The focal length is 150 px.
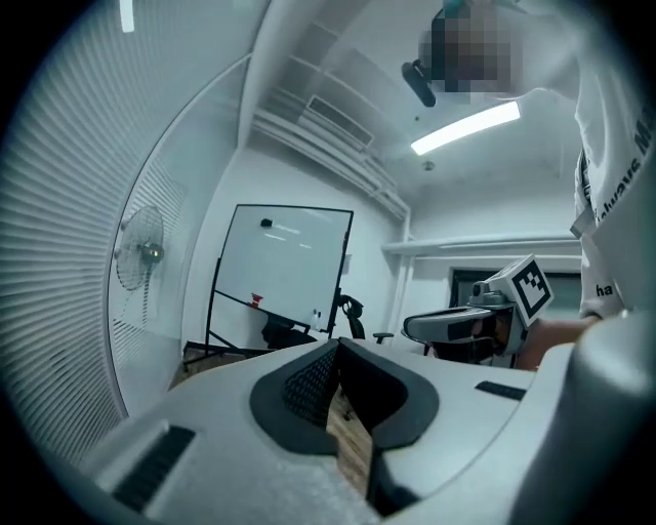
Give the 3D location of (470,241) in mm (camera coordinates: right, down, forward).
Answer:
(1709, -241, 1538)

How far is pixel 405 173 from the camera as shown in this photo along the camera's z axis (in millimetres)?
2358

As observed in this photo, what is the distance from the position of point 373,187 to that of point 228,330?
9.320ft

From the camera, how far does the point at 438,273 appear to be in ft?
7.678

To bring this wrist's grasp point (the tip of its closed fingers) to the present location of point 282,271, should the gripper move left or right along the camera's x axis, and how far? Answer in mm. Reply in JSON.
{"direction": "left", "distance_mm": 391}

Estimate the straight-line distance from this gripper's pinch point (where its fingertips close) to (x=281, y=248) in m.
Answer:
1.143

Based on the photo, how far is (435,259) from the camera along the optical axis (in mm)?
2434

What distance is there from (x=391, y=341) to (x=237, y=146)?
372.4cm

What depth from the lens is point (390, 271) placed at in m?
3.047

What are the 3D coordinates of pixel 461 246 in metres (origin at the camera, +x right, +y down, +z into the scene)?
(1.711, -0.190, 1.709)

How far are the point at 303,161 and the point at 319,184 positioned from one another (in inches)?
16.37

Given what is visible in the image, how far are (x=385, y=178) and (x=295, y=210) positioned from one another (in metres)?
1.810

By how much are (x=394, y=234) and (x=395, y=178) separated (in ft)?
3.748

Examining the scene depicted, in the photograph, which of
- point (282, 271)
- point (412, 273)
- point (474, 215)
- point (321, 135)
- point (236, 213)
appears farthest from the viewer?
point (412, 273)

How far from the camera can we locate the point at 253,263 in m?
1.194

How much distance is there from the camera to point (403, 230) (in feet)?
8.898

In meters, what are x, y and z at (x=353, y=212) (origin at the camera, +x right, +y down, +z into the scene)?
(0.146, -0.357, 1.110)

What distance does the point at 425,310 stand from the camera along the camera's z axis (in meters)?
2.345

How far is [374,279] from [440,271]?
1.163m

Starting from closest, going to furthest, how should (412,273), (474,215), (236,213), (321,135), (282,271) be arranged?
(282,271) < (236,213) < (321,135) < (474,215) < (412,273)

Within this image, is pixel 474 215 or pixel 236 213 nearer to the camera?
pixel 236 213

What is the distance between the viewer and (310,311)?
1022 mm

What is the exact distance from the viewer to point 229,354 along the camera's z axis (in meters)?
1.444

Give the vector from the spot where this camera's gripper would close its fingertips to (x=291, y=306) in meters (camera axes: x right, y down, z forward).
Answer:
(-0.306, 0.271, 0.948)

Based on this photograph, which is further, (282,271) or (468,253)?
(468,253)

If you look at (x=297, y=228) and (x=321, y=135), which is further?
(x=321, y=135)

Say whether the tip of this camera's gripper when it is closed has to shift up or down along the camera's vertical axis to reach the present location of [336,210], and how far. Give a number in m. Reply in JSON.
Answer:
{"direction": "up", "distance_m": 0.432}
